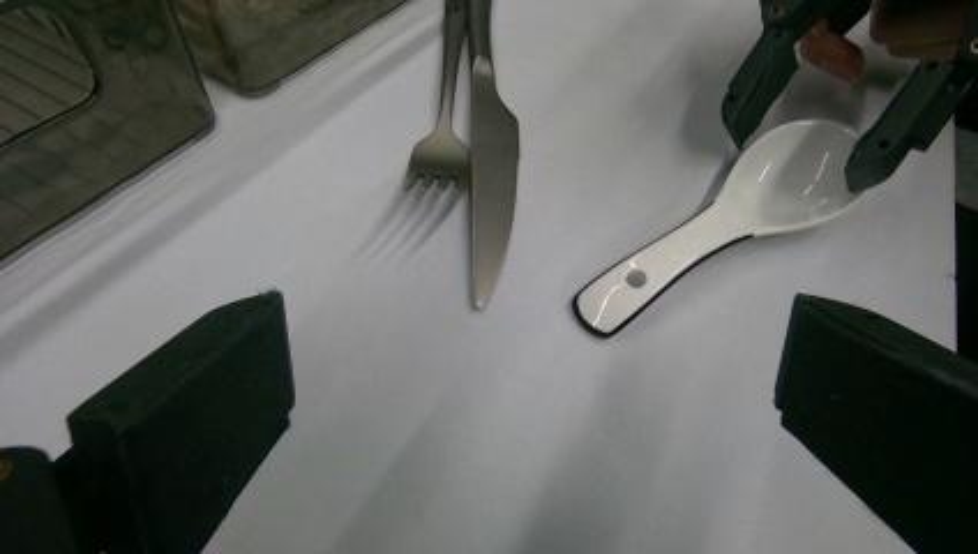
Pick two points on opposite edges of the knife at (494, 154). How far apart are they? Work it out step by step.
Physical span ≈ 1.8 cm
Endpoints: (470, 154), (517, 154)
Span in the image = 517 - 470 = 47 px
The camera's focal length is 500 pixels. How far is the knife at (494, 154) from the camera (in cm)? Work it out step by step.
Depth = focal length * physical span / span in the image = 500 * 1.8 / 47 = 19.1 cm
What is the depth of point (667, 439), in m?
0.136
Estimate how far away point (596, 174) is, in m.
0.197
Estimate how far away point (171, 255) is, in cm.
16.0
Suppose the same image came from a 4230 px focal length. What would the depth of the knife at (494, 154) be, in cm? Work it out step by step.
Depth = focal length * physical span / span in the image = 4230 * 1.8 / 47 = 162.0 cm
